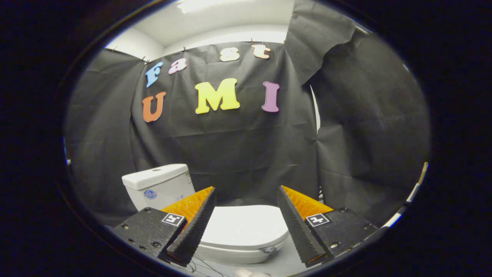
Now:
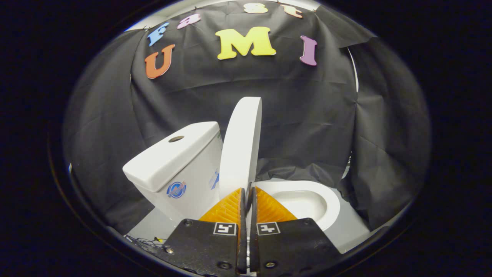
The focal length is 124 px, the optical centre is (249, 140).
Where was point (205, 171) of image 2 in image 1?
[171, 194]
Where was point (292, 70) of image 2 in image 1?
[255, 119]
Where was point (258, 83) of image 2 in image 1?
[227, 135]
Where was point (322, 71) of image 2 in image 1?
[285, 115]
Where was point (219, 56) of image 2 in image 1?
[196, 110]
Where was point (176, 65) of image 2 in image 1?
[166, 114]
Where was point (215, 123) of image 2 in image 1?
[185, 165]
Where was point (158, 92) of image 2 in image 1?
[151, 135]
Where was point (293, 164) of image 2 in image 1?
[267, 202]
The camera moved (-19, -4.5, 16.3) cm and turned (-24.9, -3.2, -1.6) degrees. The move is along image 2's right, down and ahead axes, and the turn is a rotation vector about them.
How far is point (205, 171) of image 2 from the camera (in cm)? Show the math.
Match in image 1: (171, 194)
Lens distortion: too large to triangulate
Depth by eye ≈ 33.9 cm
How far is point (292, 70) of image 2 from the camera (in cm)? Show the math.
Match in image 1: (255, 119)
Lens distortion: too large to triangulate
Depth by eye ≈ 71.9 cm
